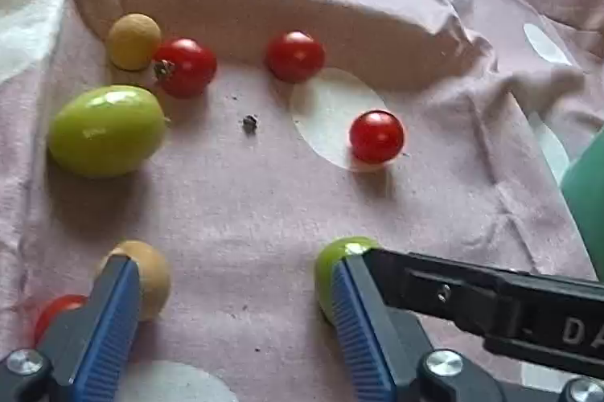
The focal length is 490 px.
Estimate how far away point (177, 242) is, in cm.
18.7
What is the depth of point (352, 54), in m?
0.29
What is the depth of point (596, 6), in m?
0.52
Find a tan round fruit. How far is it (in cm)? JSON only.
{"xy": [132, 38], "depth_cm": 21.9}
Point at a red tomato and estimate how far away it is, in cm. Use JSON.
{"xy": [293, 55], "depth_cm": 25.4}
